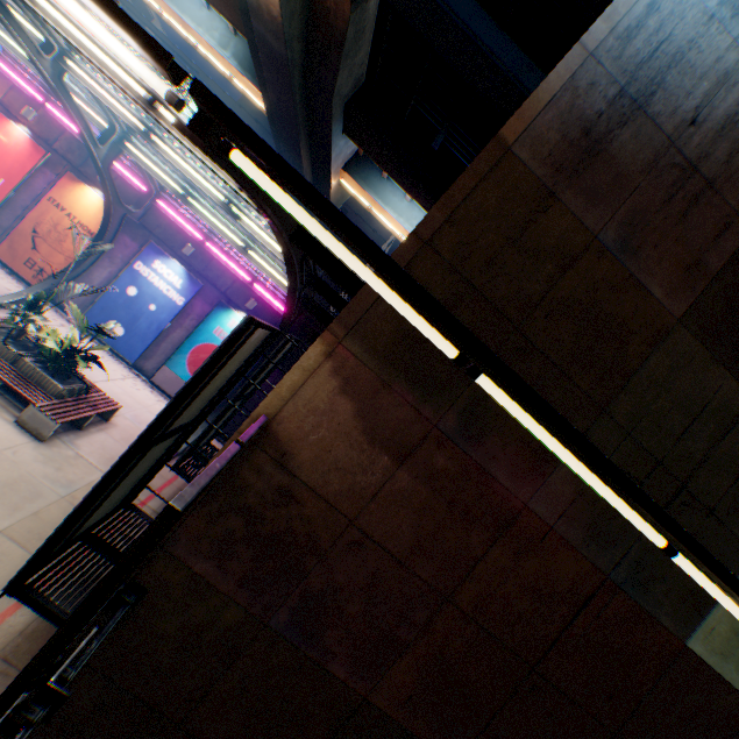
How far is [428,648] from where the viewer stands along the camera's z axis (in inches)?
178

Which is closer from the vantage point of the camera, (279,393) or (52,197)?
(279,393)

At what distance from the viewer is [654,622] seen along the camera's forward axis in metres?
4.85

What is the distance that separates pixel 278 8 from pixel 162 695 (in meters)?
15.6

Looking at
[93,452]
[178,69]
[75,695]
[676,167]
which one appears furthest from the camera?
[93,452]

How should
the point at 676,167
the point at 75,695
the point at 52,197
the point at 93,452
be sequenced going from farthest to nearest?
the point at 52,197
the point at 93,452
the point at 676,167
the point at 75,695

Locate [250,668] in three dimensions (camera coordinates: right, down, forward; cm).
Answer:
(-137, 346, 430)

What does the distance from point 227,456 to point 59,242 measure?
17429 millimetres

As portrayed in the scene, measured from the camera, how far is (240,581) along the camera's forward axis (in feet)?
13.9

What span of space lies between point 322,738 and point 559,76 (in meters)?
8.33

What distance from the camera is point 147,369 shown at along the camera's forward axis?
15.3 meters

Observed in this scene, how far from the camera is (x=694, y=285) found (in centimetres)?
470

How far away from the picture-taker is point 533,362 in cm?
451

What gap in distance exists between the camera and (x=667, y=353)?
185 inches

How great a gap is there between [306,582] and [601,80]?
22.6ft

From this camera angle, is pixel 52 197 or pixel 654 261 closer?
pixel 654 261

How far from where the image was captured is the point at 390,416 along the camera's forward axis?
4350 millimetres

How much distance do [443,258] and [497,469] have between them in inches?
103

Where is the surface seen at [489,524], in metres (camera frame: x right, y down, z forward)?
(1.46, 1.89, 4.54)

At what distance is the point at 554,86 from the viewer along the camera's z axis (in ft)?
14.4

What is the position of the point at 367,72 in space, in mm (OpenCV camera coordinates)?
(-96, -11955, 15030)

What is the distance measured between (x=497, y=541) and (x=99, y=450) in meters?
10.0

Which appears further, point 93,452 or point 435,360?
point 93,452
